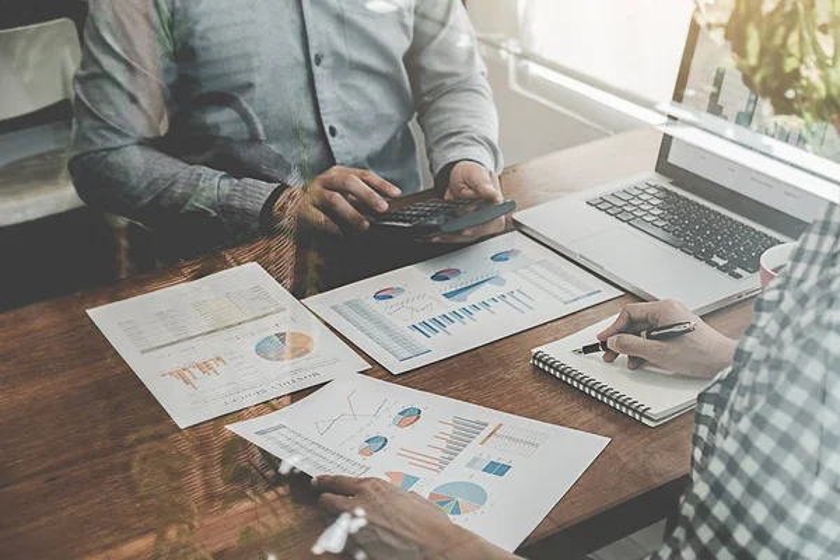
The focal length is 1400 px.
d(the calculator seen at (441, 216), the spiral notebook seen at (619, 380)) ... 0.34 m
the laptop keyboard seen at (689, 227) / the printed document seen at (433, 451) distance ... 0.46 m
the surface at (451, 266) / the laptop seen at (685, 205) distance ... 0.27 m
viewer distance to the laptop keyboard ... 1.57 m
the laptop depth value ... 1.58 m
